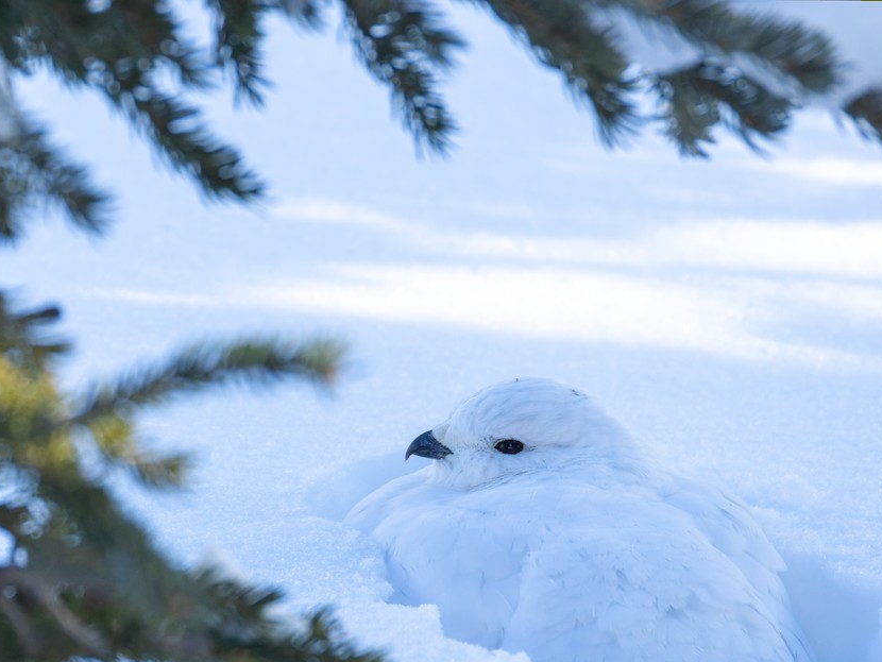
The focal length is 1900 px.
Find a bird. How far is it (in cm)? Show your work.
Location: (581, 547)
Opposite edges: (406, 475), (815, 659)
Size in pixels = sqrt((815 - 406)^2 + (659 - 475)^2) = 448 px
Actual size ≈ 17.0 cm
Distance from the camera = focal length * actual size / size in pixels = 1900 * 17.0 / 448 = 72.1 cm
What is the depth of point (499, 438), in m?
0.83
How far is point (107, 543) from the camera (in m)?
0.37
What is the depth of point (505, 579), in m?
0.70
